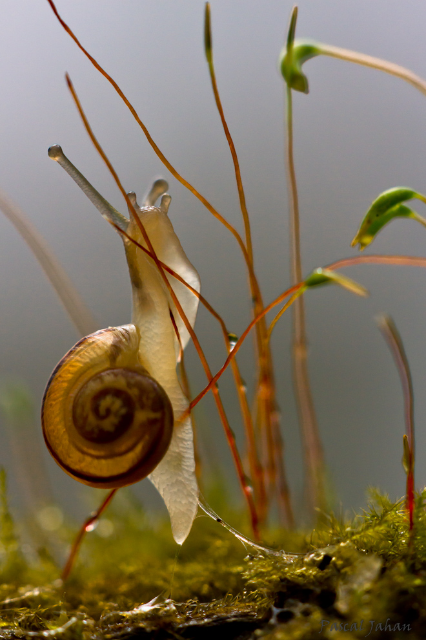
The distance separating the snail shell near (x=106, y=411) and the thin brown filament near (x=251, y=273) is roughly 10 millimetres.
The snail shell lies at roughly 26 millimetres from the camera.
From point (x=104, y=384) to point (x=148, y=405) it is 2 millimetres.
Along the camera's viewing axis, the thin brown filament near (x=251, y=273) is 32 millimetres out.
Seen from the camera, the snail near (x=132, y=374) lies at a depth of 27 millimetres.
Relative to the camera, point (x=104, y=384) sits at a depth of 27 millimetres.
